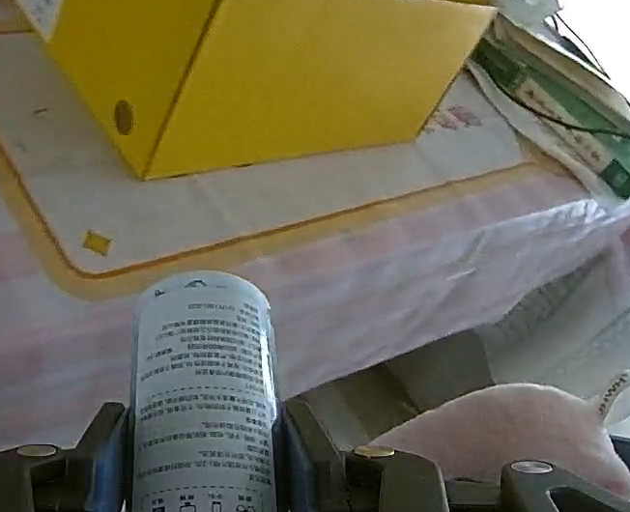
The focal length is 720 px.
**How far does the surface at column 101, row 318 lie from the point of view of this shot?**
It's 28.5 cm away.

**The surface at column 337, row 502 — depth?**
10.1 cm or so.

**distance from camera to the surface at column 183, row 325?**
Roughly 14.4 cm.

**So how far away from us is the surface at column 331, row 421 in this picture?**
I'd say 126.8 cm.

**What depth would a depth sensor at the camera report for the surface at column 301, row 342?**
Roughly 42.1 cm from the viewpoint.

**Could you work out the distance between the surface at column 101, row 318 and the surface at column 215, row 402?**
~16.7 cm

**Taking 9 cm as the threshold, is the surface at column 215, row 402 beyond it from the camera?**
yes

